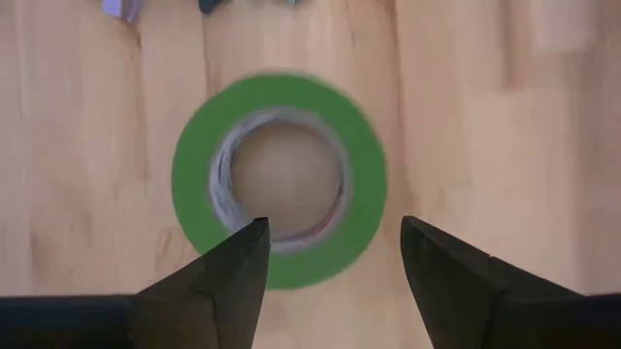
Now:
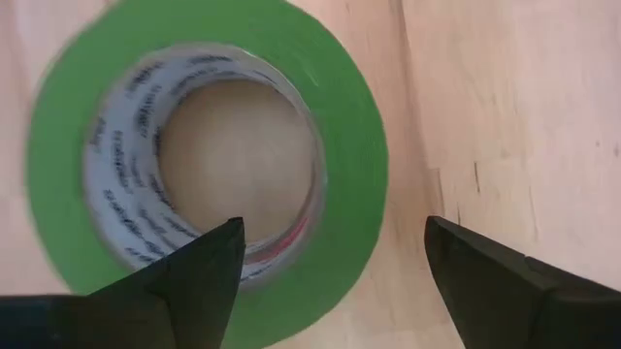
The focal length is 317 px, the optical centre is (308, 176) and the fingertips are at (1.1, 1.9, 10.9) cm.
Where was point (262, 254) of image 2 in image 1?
[303, 234]
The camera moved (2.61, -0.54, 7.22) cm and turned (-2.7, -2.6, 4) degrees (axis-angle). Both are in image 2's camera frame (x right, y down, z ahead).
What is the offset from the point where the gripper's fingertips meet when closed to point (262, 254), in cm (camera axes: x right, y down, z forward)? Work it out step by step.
In image 1: (303, 234)
Lens distortion: small
Corrected for the turn = (303, 234) rotated by (2.7, 2.6, -4) degrees = (321, 218)
Shift in x = 321 - 262 = 59 px
Pixels from centre = 321 - 308 = 13 px
Depth = (focal length * move right - pixels from centre * move ahead) / shift = (317 * 2.61 - 13 * 7.22) / 59 = (827.37 - 93.86) / 59 = 733.51 / 59 = 12.4 cm
Right of the camera = (x - centre x) * depth / focal length = (262 - 308) * 12.4 / 317 = -1.8 cm
Down from the camera = (y - centre y) * depth / focal length = (254 - 176) * 12.4 / 317 = 3.1 cm
Offset = (right, down, depth) - fingertips = (-1.8, 3.1, 12.4) - (1.1, 1.9, 10.9) = (-2.9, 1.2, 1.5) cm
Would the fingertips close on that exact spot? maybe
